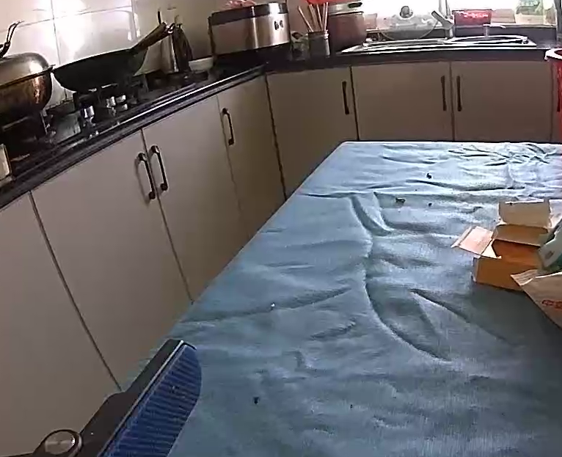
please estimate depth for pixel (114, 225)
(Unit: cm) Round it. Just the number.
107
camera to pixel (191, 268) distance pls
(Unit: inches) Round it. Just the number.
54
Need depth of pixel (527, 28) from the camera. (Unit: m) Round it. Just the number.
1.65
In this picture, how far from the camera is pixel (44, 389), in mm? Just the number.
850
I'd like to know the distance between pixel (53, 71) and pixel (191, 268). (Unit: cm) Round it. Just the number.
74
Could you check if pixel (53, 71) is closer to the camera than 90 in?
yep
